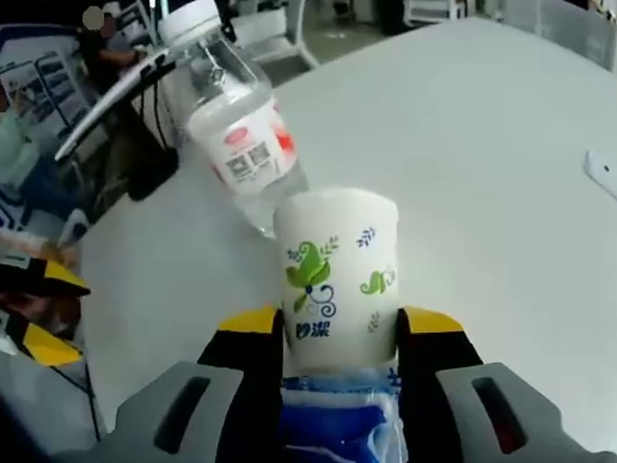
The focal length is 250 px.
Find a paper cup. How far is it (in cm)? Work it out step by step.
Position in the image: (335, 233)
Edge pixels: (283, 284), (398, 273)
Size in pixels = √((398 − 283)² + (284 − 273)²) = 116 px
Actual size ≈ 5.3 cm
Distance from the camera = focal length × actual size ÷ size in pixels = 250 × 5.3 ÷ 116 = 11.4 cm
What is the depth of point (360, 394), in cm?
10.2
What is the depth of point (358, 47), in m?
2.471
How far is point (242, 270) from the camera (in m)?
0.189
